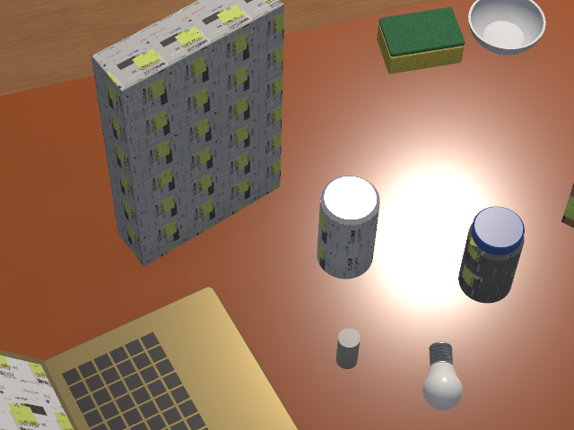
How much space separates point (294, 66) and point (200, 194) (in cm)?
29.1

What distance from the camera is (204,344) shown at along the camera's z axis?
1566 mm

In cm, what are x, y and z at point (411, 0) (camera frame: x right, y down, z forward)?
(25.2, -43.5, 284.3)

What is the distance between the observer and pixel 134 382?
5.044 feet

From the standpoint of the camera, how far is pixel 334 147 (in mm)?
1737

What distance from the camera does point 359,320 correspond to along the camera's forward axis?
1.601 metres

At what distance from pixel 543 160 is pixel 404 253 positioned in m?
0.225

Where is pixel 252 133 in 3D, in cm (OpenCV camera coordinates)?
(-3.9, -9.1, 157.4)

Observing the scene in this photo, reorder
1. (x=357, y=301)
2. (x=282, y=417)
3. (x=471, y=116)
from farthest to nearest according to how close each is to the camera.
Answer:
(x=471, y=116) → (x=357, y=301) → (x=282, y=417)

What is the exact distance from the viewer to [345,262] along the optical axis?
159.7cm

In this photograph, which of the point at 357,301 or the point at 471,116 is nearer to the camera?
the point at 357,301

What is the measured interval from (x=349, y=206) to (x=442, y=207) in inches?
7.52

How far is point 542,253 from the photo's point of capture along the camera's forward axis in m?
1.656

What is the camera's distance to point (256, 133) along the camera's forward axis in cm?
157.9

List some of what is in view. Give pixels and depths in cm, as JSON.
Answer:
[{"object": "bowl", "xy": [507, 25], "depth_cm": 184.9}, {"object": "sponge", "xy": [420, 40], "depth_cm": 178.4}]

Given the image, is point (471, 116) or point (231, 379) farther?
point (471, 116)

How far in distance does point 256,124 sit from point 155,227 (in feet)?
0.536

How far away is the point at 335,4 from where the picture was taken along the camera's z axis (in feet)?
9.297
